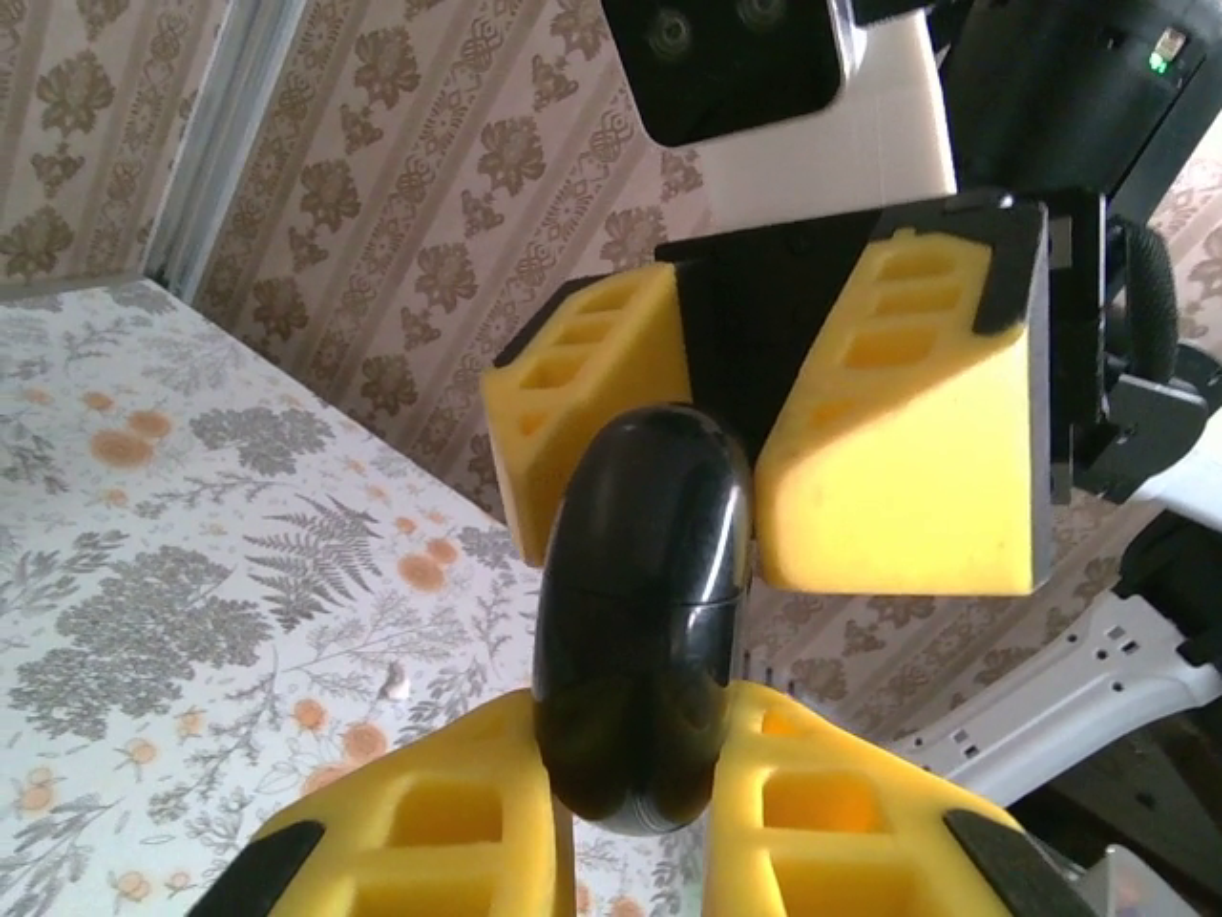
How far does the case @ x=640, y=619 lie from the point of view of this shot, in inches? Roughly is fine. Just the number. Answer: 3
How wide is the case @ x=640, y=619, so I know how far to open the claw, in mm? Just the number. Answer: 19
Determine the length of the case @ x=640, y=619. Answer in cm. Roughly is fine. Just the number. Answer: 4
